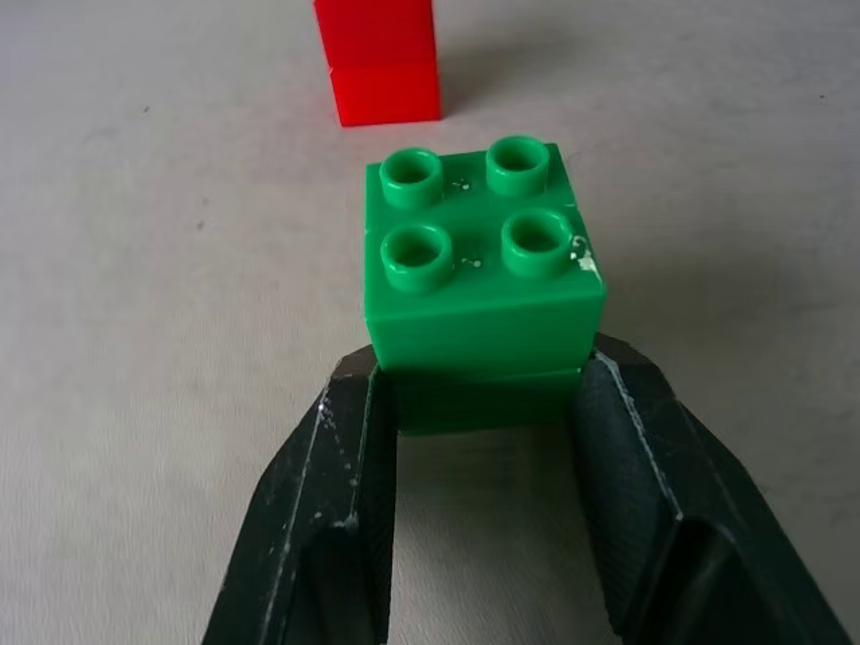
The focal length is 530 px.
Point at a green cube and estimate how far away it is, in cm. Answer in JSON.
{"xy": [485, 292], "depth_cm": 7.4}
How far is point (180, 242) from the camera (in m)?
0.14
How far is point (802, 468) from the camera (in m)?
0.09
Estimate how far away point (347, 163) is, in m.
0.15
